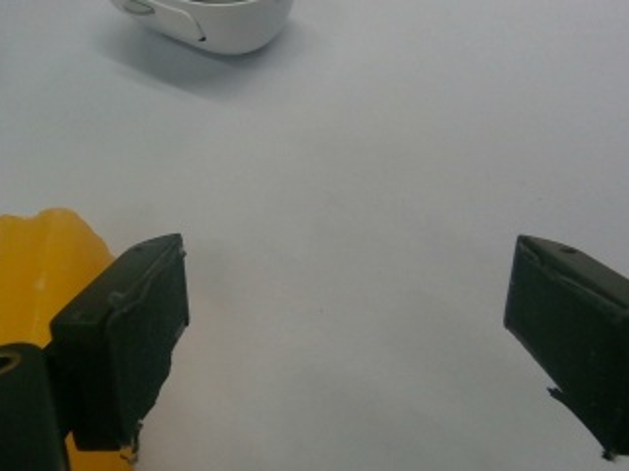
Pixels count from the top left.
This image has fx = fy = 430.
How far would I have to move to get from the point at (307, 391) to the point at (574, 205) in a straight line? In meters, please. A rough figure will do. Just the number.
0.16
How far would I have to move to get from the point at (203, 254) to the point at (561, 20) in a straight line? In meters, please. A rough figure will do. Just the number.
0.28
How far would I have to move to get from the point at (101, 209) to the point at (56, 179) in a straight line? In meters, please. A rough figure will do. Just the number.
0.04
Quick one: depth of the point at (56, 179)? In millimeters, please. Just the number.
244
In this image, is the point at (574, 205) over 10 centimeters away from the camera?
Yes
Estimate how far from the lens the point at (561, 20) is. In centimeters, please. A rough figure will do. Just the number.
28
